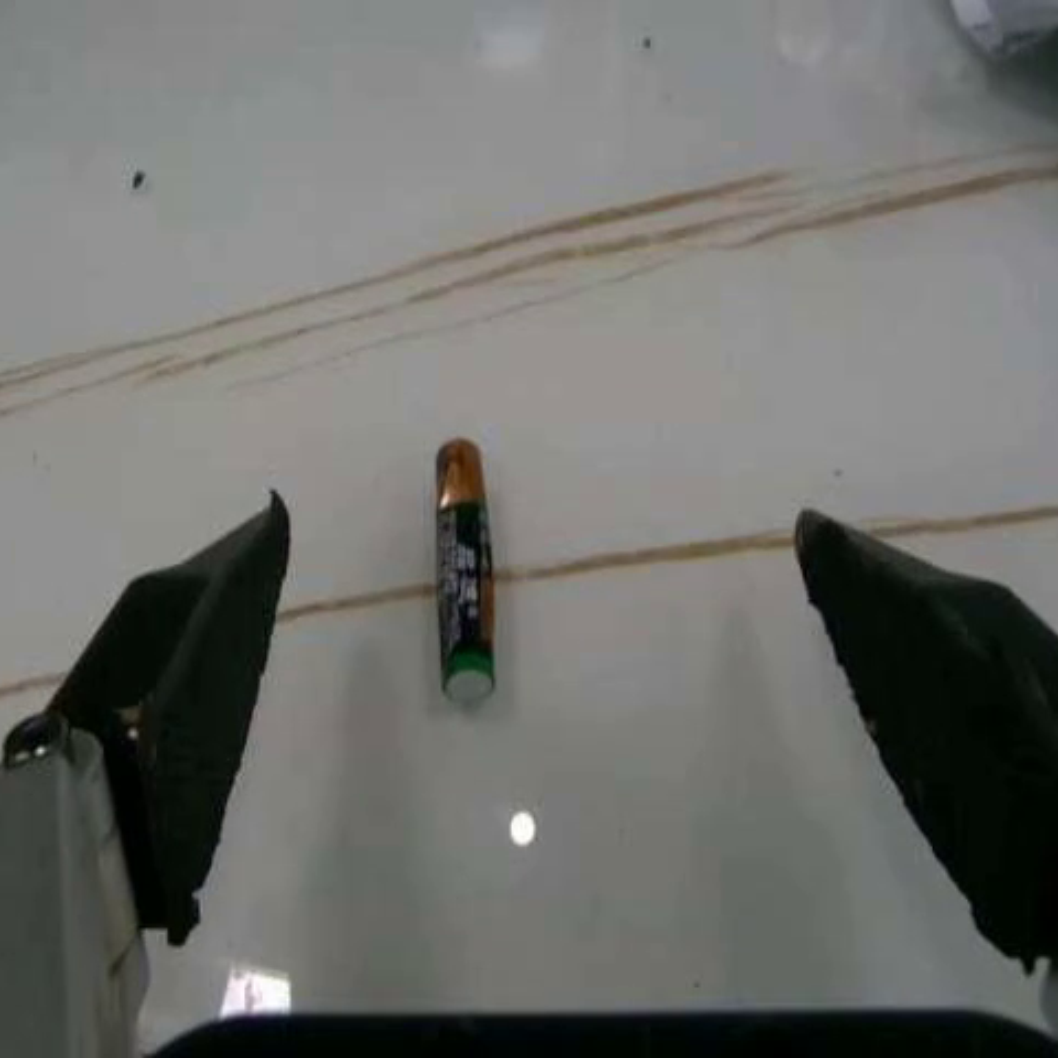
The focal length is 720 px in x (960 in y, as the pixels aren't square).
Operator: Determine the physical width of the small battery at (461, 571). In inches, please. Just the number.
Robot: 0.4
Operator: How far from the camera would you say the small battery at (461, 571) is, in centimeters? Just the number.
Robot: 13.7
